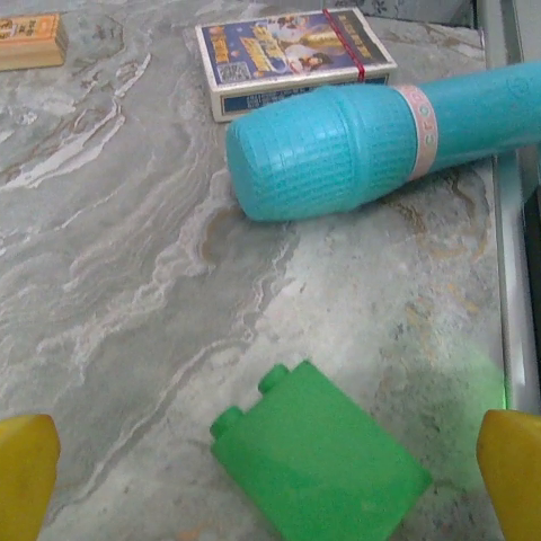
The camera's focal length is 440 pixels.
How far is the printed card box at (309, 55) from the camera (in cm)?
21.8
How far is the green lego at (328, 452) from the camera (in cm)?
9.8
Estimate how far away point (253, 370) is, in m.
0.141
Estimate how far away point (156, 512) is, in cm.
11.8
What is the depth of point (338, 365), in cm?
14.2
